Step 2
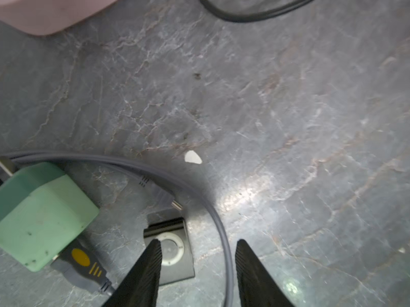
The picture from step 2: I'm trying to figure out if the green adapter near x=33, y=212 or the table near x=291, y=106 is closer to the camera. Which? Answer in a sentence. Comparing the green adapter near x=33, y=212 with the table near x=291, y=106, the nearer to the camera is the green adapter.
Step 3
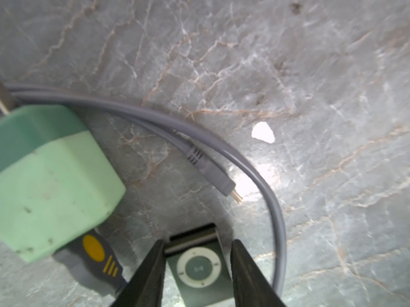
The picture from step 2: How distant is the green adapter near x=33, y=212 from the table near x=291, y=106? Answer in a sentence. The straight-line distance between the table near x=291, y=106 and the green adapter near x=33, y=212 is 16.7 centimetres.
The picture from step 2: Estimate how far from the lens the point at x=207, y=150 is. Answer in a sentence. As far as I can tell, the point at x=207, y=150 is 12.1 centimetres from the camera.
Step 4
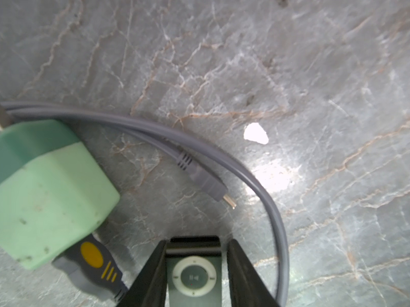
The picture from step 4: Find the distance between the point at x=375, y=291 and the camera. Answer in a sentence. Looking through the camera, the point at x=375, y=291 is about 10.1 centimetres away.
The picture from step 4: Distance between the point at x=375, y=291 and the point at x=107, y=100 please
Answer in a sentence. The actual distance between the point at x=375, y=291 and the point at x=107, y=100 is close to 16.7 centimetres.
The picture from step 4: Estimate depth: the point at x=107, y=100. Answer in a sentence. The point at x=107, y=100 sits 7.0 centimetres from the camera.
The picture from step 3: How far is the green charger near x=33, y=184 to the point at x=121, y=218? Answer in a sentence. The actual distance between the green charger near x=33, y=184 and the point at x=121, y=218 is close to 4.3 centimetres.
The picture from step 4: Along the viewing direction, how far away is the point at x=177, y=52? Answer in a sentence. The point at x=177, y=52 appears at a camera distance of 6.7 centimetres.
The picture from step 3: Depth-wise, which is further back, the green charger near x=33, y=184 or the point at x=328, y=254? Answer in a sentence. Comparing the green charger near x=33, y=184 with the point at x=328, y=254, the object at greater depth is the point at x=328, y=254.
